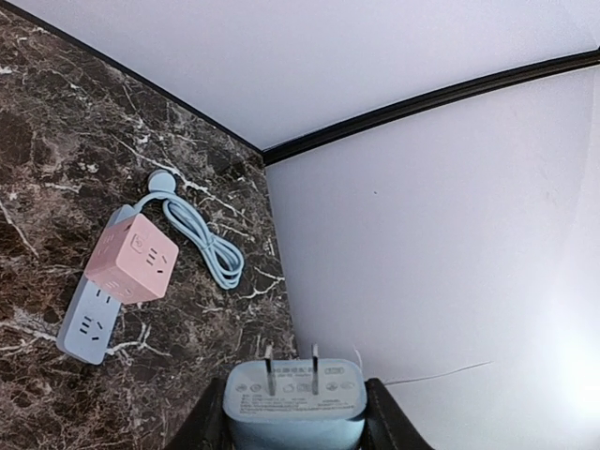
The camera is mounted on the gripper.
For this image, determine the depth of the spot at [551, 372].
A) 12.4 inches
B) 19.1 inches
B
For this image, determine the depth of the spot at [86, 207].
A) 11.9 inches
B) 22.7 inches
A
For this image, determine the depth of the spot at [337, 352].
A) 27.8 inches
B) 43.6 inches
A
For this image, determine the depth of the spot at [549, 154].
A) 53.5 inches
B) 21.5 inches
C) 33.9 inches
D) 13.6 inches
B
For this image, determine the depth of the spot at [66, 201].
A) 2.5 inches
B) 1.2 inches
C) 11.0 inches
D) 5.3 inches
C
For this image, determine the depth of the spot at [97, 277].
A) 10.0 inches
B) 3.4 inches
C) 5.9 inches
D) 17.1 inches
A
